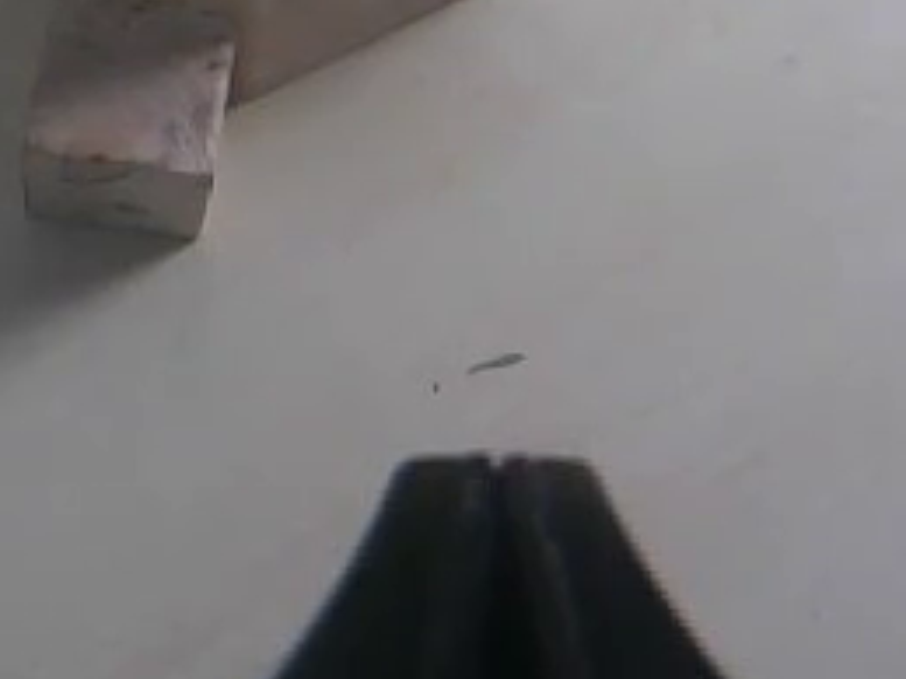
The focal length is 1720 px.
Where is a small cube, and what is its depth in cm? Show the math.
Pixel: (131, 85)
Endpoints: (107, 227), (147, 3)
Span in the image = sqrt((147 - 107)^2 + (227 - 3)^2) = 228 px
True span: about 5.1 cm
Depth = focal length * true span / span in the image = 1720 * 5.1 / 228 = 38.5 cm
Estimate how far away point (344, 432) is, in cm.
38.2
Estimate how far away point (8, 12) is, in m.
0.404
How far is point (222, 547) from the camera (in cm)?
36.6
